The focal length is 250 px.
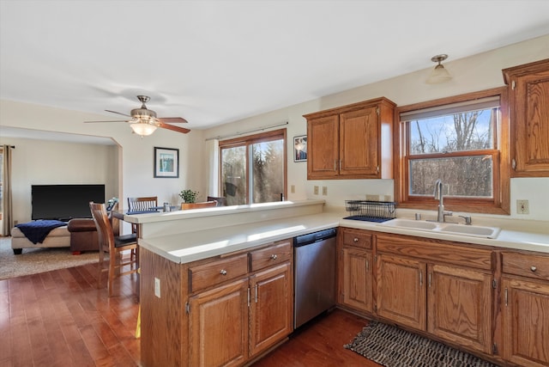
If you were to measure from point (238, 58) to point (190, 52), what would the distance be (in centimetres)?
42

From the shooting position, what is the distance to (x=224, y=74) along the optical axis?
8.75 feet

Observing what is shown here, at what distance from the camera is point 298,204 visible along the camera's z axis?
2.92m

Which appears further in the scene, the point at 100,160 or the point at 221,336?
the point at 100,160

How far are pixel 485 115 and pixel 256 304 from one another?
8.28 ft

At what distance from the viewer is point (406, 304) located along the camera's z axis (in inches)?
81.6

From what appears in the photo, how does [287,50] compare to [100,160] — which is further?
[100,160]

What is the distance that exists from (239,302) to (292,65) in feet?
6.96

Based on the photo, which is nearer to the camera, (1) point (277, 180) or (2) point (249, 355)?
(2) point (249, 355)

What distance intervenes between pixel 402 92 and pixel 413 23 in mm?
954

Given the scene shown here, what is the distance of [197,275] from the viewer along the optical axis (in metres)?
1.42

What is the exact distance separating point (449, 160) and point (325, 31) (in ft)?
5.58

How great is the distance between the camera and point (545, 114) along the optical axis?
171 cm

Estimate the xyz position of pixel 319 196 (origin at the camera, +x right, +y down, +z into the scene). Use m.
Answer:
(0.60, 0.17, 3.40)

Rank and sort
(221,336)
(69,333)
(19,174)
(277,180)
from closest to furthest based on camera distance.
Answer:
(221,336) → (69,333) → (277,180) → (19,174)

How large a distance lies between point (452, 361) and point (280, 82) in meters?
2.89

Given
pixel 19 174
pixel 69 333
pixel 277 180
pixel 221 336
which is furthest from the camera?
pixel 19 174

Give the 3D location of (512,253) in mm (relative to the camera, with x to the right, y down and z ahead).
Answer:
(1532, 453, 1638)

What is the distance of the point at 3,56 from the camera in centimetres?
222

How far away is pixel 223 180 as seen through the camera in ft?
16.9

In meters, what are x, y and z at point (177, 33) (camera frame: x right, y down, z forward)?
(-0.72, -1.12, 1.91)

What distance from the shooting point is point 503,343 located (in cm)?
168

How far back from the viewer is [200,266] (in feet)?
4.73
